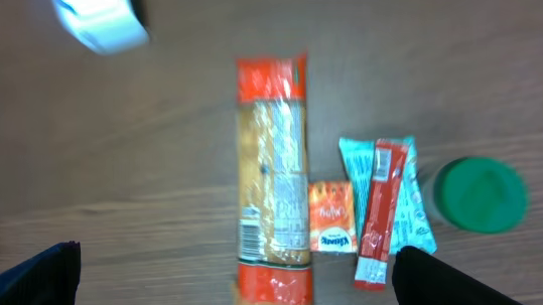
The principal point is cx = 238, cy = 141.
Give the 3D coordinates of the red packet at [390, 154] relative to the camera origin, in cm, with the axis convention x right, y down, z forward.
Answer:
(15.8, 1.4, 34.1)
